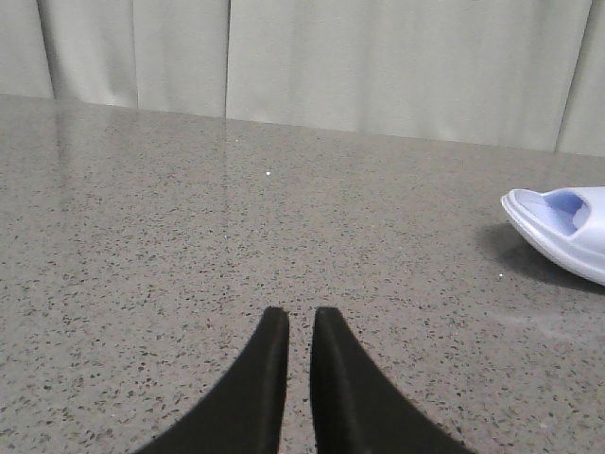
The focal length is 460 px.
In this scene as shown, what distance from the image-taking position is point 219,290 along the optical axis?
273 mm

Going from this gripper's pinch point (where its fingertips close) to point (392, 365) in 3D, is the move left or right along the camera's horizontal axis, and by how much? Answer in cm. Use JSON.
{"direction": "right", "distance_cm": 4.4}

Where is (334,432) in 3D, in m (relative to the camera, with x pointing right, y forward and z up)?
(0.005, 0.076, -0.036)

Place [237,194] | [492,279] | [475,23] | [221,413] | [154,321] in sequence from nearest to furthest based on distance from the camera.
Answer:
[221,413], [154,321], [492,279], [237,194], [475,23]

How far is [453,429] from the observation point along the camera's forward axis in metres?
0.197

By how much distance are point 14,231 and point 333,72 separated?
417 mm

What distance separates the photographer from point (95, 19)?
0.608 metres

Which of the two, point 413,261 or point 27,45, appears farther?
point 27,45

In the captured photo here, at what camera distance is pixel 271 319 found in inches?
4.06

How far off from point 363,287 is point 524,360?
0.310 ft

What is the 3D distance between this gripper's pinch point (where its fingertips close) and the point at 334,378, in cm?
3.5

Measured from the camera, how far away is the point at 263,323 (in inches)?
3.98

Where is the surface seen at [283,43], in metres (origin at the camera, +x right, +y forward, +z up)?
(-0.025, 0.590, 0.209)

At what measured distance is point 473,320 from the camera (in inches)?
10.52

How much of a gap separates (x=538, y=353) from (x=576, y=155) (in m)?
0.451

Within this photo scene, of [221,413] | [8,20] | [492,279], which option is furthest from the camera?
[8,20]

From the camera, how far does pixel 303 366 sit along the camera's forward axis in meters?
0.224

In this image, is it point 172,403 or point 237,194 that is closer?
point 172,403

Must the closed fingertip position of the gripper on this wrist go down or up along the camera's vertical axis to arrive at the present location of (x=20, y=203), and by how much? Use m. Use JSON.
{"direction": "up", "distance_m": 0.036}

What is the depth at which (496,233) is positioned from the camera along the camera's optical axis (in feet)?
1.221

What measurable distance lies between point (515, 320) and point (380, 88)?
41.1 centimetres

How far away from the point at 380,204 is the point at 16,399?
0.972 feet

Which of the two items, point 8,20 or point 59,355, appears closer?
point 59,355

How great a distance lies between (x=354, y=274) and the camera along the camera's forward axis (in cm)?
30.0

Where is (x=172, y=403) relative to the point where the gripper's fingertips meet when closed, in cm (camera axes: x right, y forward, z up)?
(-5.5, 8.2, -4.9)

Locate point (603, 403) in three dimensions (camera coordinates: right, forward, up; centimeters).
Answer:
(13.9, 21.7, -9.0)

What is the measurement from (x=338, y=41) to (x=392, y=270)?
376mm
